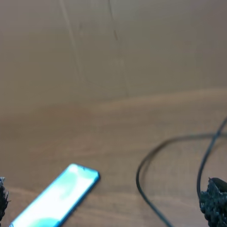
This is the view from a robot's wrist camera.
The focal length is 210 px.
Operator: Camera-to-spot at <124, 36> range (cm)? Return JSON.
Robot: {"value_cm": 57.4}
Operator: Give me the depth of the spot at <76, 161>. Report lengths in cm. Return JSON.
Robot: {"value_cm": 42.1}
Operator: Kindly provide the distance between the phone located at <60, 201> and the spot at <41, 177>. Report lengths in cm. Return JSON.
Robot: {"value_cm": 9.7}
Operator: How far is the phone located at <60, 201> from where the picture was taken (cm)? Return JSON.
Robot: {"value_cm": 32.4}
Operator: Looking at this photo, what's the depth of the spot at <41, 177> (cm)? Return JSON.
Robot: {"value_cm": 40.1}
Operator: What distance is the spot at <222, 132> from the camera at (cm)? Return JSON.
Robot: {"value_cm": 39.9}
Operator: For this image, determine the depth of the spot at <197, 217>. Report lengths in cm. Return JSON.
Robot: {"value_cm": 26.3}
